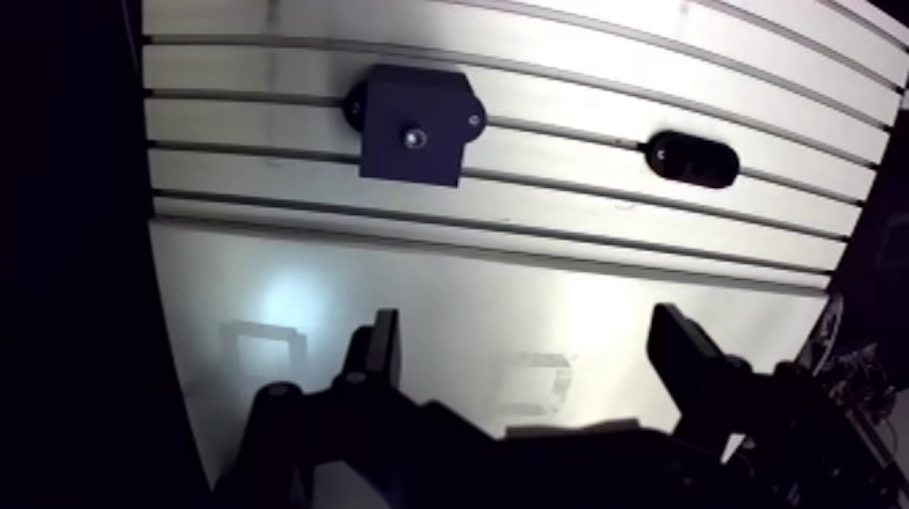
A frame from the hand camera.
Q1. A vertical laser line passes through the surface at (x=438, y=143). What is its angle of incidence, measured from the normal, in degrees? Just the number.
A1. 0

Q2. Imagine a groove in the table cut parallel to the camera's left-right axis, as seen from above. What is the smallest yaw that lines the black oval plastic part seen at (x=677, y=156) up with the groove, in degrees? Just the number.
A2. 5

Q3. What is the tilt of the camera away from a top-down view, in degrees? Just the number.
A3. 28

